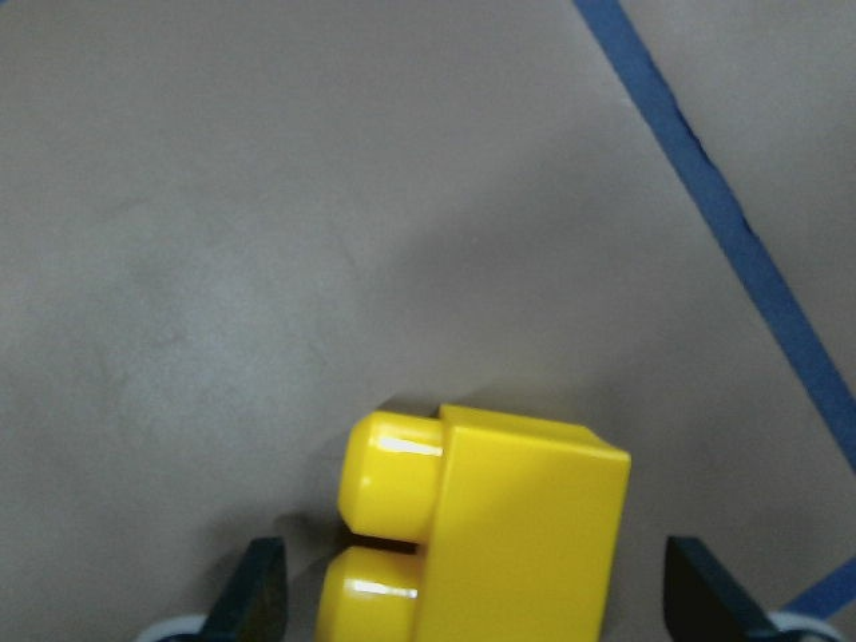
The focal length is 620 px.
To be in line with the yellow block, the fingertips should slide 0.4 centimeters to the right.
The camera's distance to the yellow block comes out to 12.4 centimeters.
